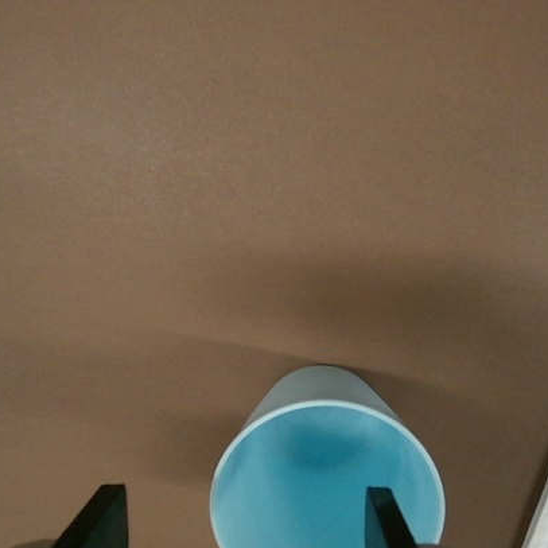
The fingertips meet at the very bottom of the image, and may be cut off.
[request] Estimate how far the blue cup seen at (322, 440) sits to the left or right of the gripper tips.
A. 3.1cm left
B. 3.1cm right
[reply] B. 3.1cm right
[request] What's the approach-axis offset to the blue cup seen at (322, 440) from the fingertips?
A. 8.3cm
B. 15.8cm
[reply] A. 8.3cm
